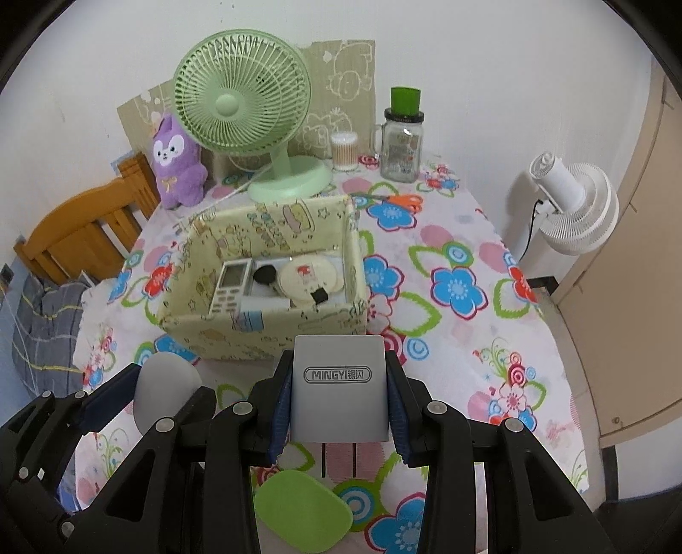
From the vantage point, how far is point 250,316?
0.651 ft

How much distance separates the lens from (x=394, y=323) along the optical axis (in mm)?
296

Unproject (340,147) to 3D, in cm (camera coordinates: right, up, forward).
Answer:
(0.3, 28.4, 46.2)

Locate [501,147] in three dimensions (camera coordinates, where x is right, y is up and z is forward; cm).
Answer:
(44.0, 39.1, 53.1)

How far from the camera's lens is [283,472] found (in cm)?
20.1

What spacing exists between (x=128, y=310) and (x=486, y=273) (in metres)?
0.56

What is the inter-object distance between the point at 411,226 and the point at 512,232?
0.66 meters

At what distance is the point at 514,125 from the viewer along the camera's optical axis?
1.545 feet

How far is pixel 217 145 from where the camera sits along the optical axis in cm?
32.9

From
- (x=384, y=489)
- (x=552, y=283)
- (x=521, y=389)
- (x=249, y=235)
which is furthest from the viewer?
(x=552, y=283)

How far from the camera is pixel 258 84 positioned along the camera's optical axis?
240 mm

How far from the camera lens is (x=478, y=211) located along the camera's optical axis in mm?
411

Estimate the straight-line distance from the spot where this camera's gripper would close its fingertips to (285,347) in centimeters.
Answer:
12.7

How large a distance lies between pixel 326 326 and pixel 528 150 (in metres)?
0.77

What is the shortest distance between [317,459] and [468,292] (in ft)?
0.87

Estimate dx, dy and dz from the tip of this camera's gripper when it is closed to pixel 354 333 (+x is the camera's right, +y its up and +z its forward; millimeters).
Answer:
(13, -1, 102)

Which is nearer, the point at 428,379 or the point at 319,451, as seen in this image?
the point at 319,451

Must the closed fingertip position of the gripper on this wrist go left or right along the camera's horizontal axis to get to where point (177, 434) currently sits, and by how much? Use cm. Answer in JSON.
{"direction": "left", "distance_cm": 5.1}

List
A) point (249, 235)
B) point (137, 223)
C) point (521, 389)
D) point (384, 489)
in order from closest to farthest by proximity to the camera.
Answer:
point (384, 489), point (521, 389), point (249, 235), point (137, 223)

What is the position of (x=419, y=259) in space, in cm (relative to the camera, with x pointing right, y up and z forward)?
(11.1, 4.5, 35.1)

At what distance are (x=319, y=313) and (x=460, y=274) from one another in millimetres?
227

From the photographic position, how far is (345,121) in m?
0.49

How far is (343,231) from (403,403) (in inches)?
9.99

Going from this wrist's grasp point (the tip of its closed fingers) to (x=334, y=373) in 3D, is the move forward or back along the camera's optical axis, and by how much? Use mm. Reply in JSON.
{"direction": "back", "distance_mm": 30}

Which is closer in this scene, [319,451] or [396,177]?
[319,451]

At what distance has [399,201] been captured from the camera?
430 millimetres

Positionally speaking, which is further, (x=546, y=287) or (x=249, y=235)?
(x=546, y=287)
